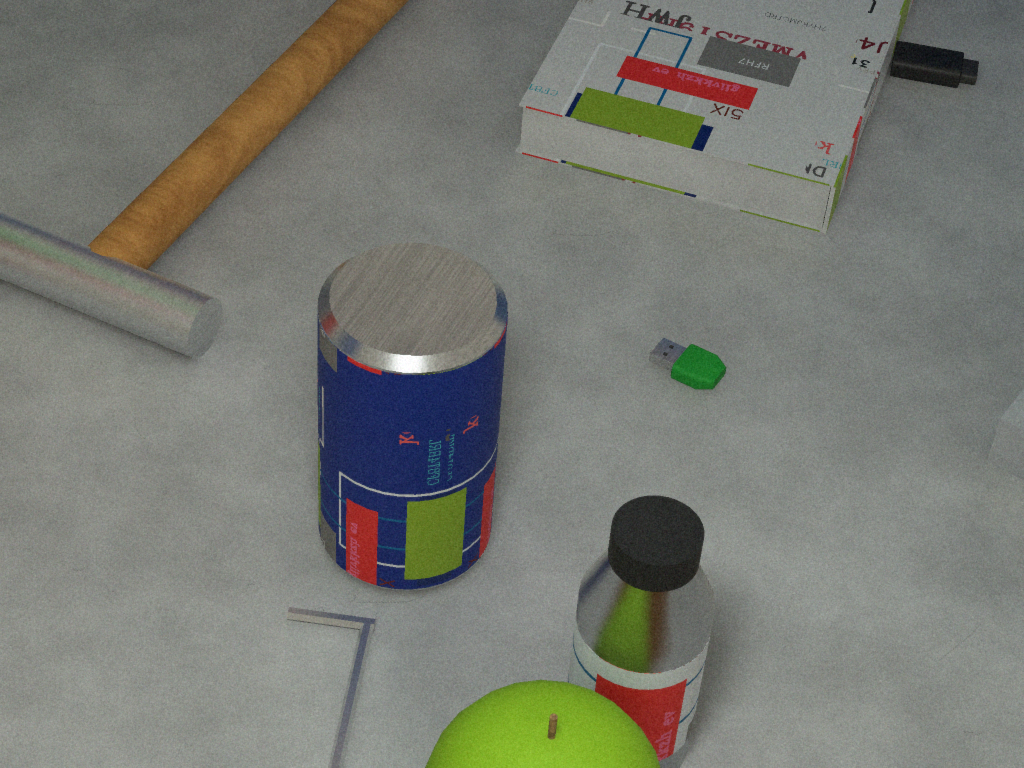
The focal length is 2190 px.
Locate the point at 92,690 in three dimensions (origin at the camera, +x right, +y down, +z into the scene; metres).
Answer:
(-0.149, 0.109, 0.779)

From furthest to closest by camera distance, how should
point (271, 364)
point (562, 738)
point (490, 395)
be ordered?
point (271, 364), point (490, 395), point (562, 738)

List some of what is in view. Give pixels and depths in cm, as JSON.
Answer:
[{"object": "bottle", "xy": [647, 621], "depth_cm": 70.3}, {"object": "can", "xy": [408, 413], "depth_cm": 74.8}]

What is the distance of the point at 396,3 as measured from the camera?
1.062m

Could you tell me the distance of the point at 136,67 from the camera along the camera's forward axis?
103.8cm

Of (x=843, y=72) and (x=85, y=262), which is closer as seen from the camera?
(x=85, y=262)

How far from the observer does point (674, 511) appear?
0.706 meters

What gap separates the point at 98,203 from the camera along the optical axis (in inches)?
38.06

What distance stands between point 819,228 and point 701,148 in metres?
0.065

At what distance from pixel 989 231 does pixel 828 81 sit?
10.3cm

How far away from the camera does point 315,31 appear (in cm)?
102.4

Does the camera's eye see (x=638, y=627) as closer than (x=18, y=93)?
Yes

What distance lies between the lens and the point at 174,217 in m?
0.933

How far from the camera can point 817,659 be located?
2.651 feet

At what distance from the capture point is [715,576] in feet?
2.735

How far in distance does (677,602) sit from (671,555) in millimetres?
20

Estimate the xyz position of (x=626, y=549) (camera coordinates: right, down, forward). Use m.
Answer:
(0.036, 0.052, 0.693)
